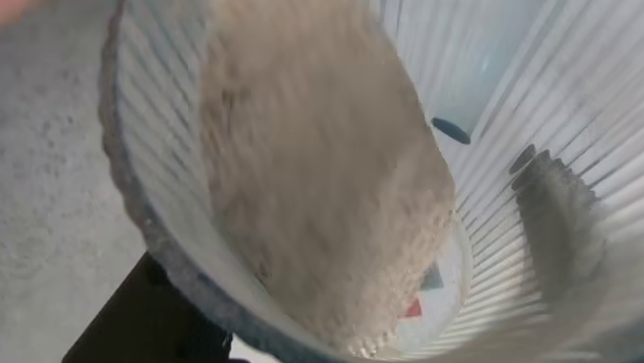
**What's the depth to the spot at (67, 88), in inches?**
About 7.3in.

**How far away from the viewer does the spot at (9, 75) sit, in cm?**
About 16.0cm.

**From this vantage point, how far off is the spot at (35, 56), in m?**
About 0.164m.

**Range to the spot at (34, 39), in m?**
About 0.160m.

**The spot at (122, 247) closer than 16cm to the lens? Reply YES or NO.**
NO.

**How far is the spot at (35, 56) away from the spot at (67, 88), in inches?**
About 0.9in.

